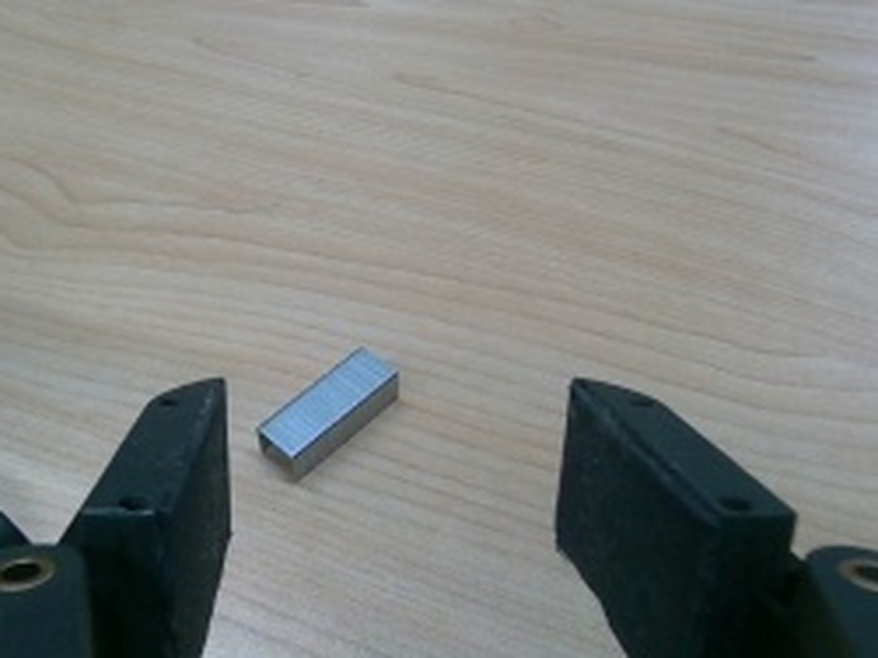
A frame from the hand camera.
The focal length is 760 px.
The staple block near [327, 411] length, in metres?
0.036 metres.
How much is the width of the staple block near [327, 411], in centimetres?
1.6 centimetres.
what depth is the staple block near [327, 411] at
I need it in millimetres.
177 millimetres.
